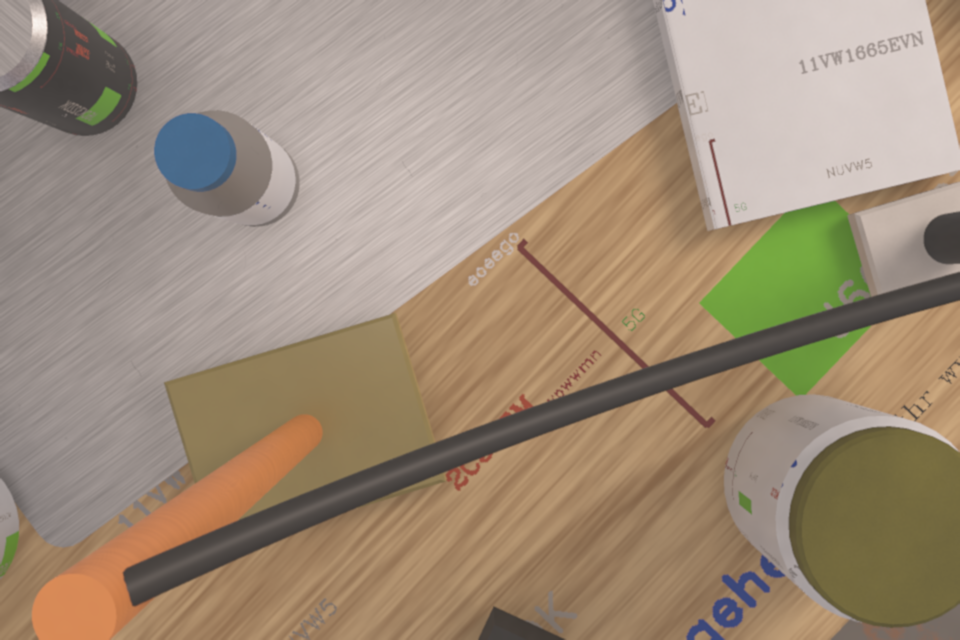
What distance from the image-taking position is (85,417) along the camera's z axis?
60.5 centimetres

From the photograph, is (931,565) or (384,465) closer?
(384,465)

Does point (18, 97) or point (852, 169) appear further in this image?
point (852, 169)

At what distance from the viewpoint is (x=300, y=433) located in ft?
1.752

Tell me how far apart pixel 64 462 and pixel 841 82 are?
43.3 cm

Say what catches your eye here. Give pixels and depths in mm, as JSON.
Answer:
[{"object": "jar", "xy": [851, 507], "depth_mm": 476}]

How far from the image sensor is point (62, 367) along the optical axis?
0.605 metres

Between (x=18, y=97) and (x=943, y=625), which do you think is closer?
(x=18, y=97)

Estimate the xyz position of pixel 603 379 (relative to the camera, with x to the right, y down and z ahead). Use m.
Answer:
(0.063, 0.030, 0.606)

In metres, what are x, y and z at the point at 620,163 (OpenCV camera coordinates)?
(0.071, -0.079, 0.604)

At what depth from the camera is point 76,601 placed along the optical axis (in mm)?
255

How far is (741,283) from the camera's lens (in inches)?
23.82

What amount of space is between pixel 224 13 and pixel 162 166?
162mm

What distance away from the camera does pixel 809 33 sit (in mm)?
583

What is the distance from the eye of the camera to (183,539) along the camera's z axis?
0.316 meters

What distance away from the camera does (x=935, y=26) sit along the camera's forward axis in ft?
1.976

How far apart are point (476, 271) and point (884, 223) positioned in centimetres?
20.4

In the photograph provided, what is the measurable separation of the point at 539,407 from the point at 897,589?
21.3 centimetres
